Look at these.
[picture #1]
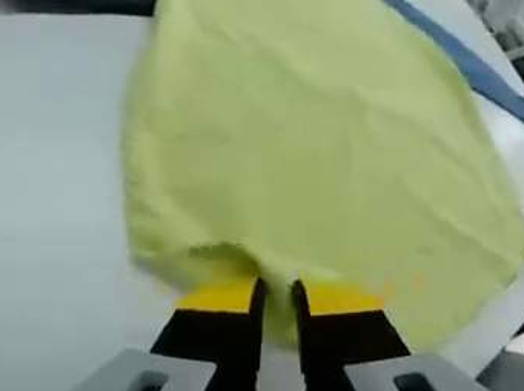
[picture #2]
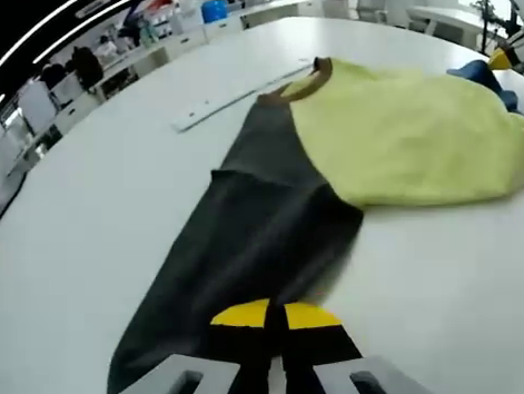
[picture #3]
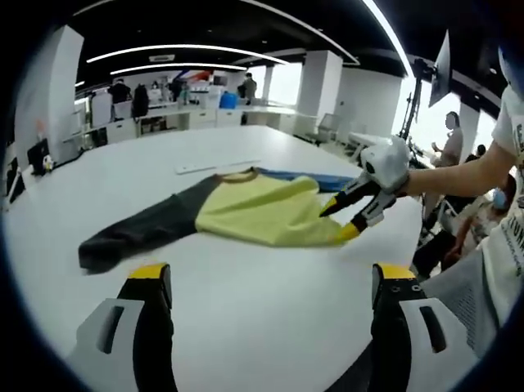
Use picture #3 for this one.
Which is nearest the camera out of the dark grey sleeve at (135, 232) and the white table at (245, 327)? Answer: The white table.
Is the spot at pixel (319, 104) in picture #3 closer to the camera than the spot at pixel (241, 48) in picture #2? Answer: No.
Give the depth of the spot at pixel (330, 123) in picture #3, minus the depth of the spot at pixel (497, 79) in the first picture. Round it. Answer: 109 inches.
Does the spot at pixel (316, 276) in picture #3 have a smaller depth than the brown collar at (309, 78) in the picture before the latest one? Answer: Yes.
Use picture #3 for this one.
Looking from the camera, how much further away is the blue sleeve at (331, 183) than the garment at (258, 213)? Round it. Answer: 6 inches.
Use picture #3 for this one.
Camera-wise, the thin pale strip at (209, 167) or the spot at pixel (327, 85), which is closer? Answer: The thin pale strip at (209, 167).
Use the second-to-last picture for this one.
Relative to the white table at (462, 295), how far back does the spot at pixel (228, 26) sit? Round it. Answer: 68 inches.
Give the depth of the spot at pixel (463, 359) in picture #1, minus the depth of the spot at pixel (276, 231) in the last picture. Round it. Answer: -6 inches.
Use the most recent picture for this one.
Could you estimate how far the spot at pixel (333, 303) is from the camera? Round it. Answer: 8 inches.
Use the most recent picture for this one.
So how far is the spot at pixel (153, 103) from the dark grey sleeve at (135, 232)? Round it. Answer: 236 inches.
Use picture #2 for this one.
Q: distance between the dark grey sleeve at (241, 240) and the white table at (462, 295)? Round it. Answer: 6 inches.
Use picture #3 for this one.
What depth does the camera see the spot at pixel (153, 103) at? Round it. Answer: 161 inches.
